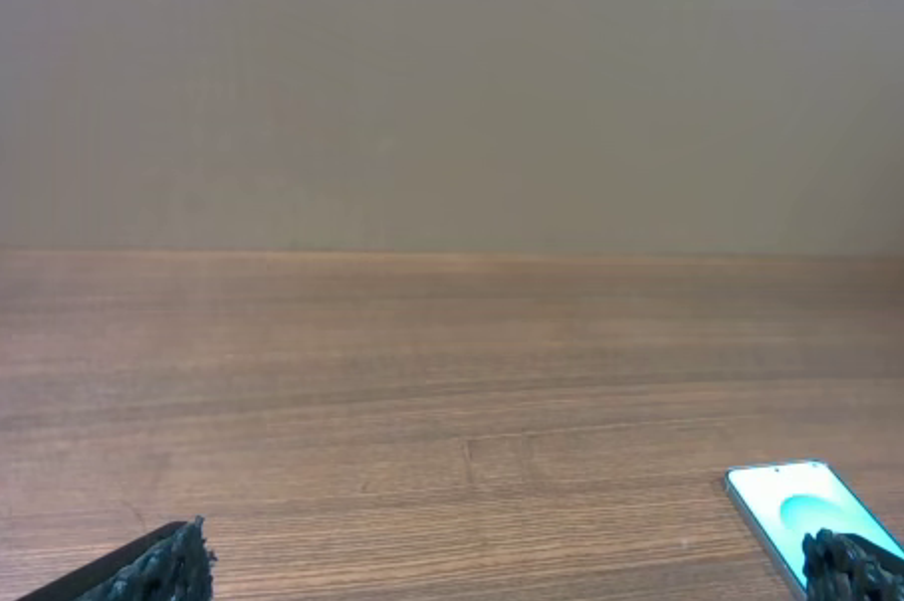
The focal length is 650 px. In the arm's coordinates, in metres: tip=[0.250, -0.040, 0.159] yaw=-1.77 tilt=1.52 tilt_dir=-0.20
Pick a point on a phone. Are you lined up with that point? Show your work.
Phone: at (793, 500)
Spot straight below the gripper: below the image
Error right in the image ≈ 0.167 m
Error up in the image ≈ 0.202 m
Image right, in the arm's axes = (cos(yaw), sin(yaw)) = (cos(-1.77), sin(-1.77)) = (-0.198, -0.980)
Image up, in the arm's axes = (-sin(yaw), cos(yaw)) = (0.980, -0.198)
Move = error right * image right + error up * image up = 0.167 * (-0.198, -0.980) + 0.202 * (0.980, -0.198) = (0.165, -0.204) m
New position = tip + move = (0.250, -0.040) + (0.165, -0.204) = (0.415, -0.244) m
Length of the move = sqrt(0.165^2 + (-0.204)^2) = 0.262 m
Lined up (within 0.02 m)? 0.262 >= 0.02, so no
